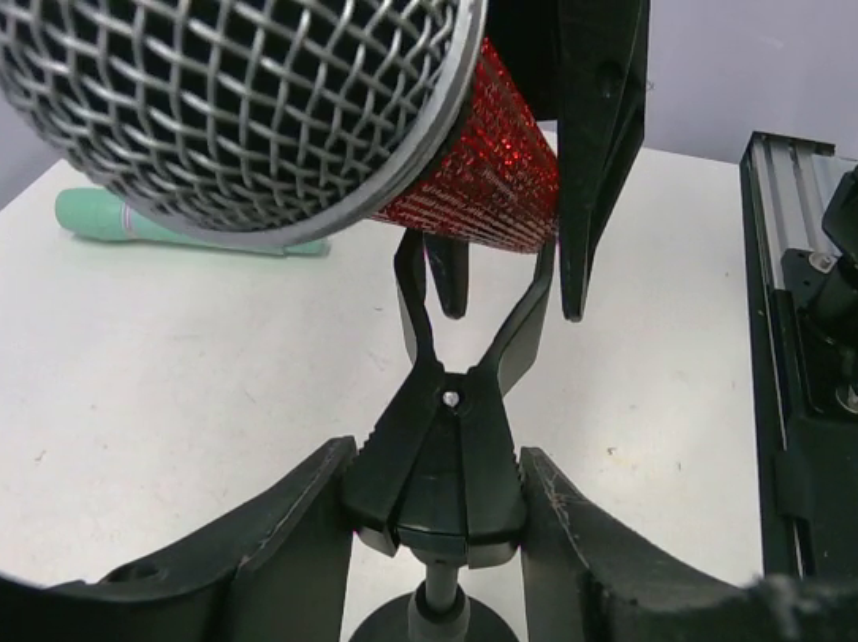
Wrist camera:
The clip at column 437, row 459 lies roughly 1.9 centimeters from the fingertips.
